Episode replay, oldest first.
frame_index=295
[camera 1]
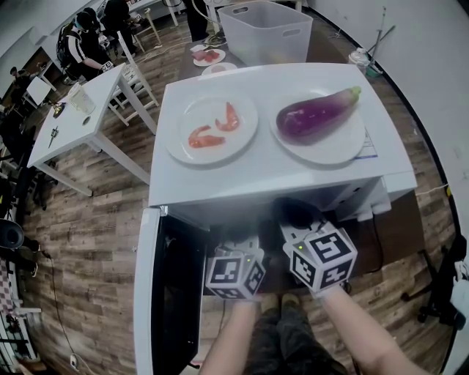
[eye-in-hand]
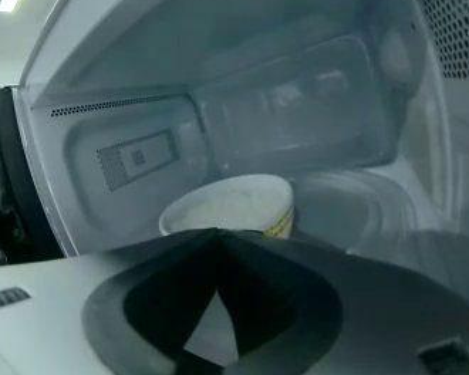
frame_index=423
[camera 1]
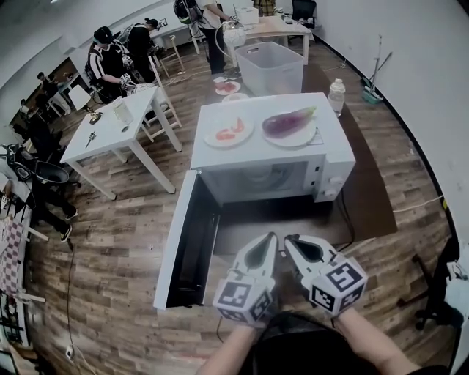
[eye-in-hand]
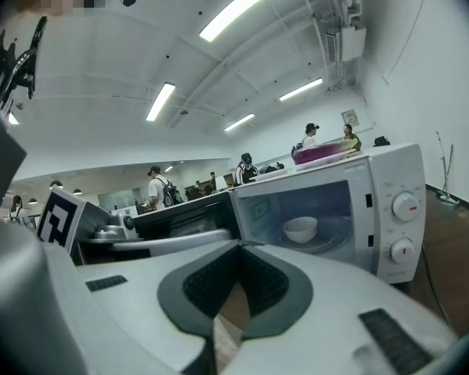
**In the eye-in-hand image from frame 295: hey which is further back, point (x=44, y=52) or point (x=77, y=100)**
Point (x=77, y=100).

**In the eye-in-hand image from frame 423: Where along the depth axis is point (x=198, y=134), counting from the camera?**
4302 millimetres, roughly.

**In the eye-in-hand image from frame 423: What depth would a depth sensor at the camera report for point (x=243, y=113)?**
It's roughly 4039 millimetres from the lens.

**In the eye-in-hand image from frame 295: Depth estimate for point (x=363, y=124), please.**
I'd estimate 262 millimetres.

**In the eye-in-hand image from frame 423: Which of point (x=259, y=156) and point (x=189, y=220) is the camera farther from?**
It's point (x=259, y=156).

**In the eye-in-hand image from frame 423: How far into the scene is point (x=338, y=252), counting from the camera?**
Around 231 millimetres.

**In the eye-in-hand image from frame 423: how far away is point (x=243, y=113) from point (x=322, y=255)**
roughly 4672 millimetres

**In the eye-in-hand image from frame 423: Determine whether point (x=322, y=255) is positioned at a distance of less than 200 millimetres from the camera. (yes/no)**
No.

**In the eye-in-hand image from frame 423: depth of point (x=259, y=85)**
2857 millimetres, roughly.

